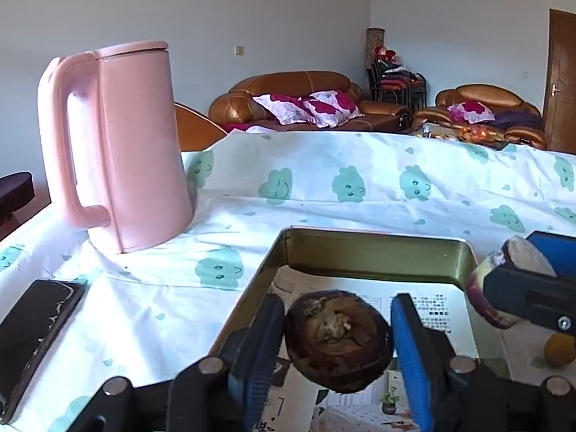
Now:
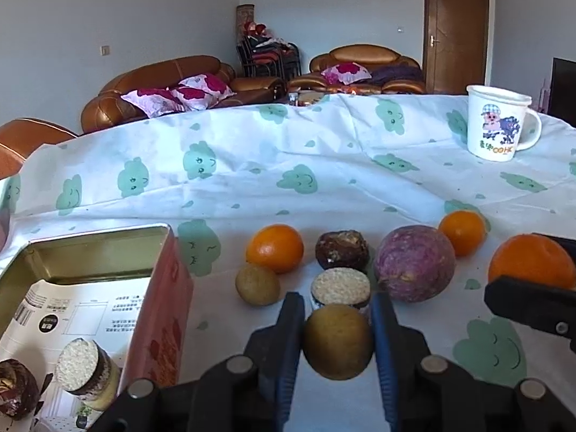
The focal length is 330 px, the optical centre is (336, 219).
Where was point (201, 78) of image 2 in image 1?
[332, 94]
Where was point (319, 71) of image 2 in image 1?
[445, 106]
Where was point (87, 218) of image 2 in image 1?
[314, 214]
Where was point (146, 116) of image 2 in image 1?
[279, 122]
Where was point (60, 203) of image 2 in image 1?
[265, 191]
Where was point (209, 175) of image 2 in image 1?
[426, 198]
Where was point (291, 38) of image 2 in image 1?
[418, 68]
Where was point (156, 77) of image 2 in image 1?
[288, 85]
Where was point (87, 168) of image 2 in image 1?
[298, 165]
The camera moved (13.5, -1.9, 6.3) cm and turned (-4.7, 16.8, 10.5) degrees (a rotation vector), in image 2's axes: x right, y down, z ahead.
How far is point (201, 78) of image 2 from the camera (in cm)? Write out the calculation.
In image 1: (332, 94)
Lens distortion: too large to triangulate
Estimated depth ≈ 276.7 cm
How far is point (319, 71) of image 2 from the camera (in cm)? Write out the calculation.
In image 1: (445, 106)
Lens distortion: too large to triangulate
Estimated depth ≈ 371.6 cm
